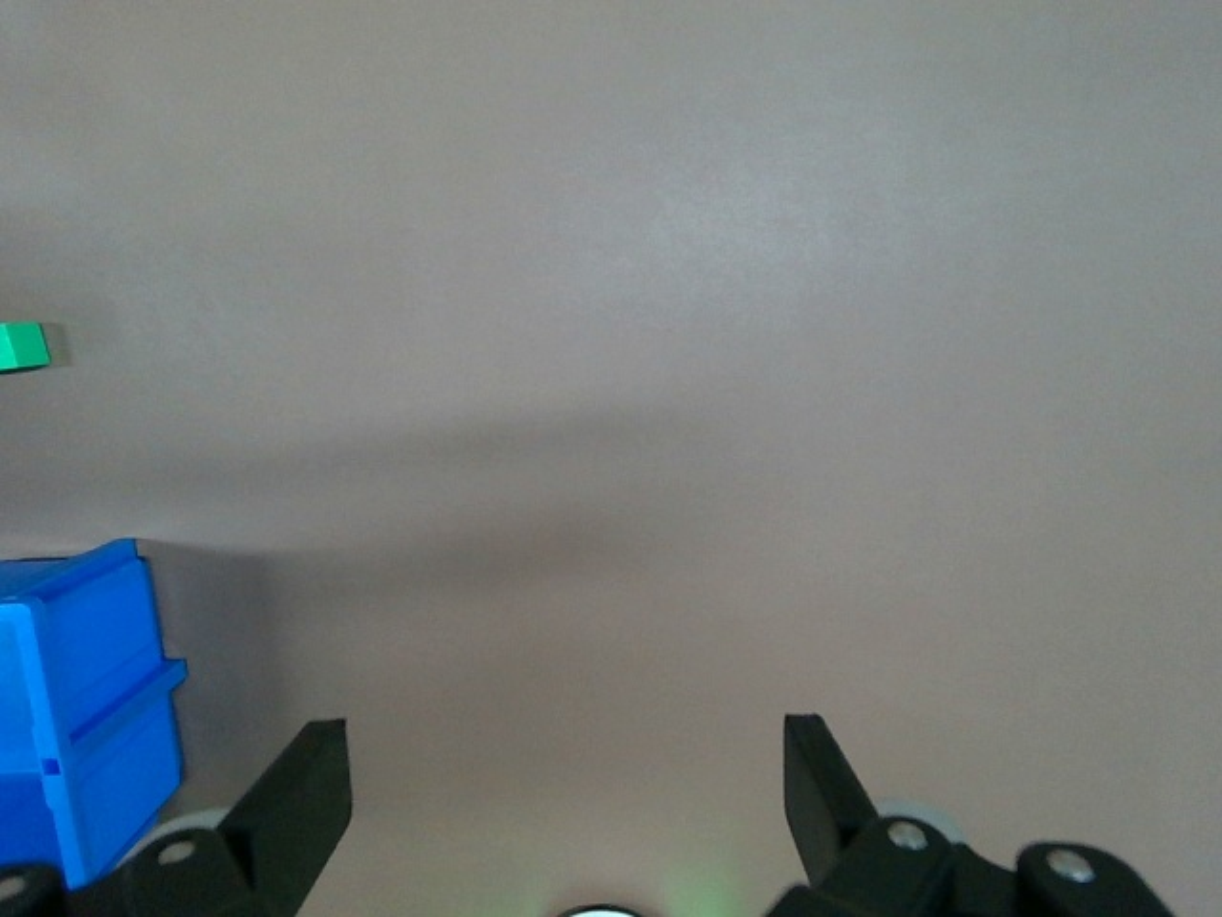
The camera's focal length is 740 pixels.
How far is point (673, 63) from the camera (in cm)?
55.2
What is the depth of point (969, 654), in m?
0.634
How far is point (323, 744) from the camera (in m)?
0.139
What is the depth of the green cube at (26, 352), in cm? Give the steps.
Actual span ≈ 3.9 cm
Endpoints: (26, 321), (26, 369)
Apparent span = 369 − 321 = 48 px
Distance = focal length × actual span ÷ apparent span = 740 × 3.9 ÷ 48 = 60.1 cm
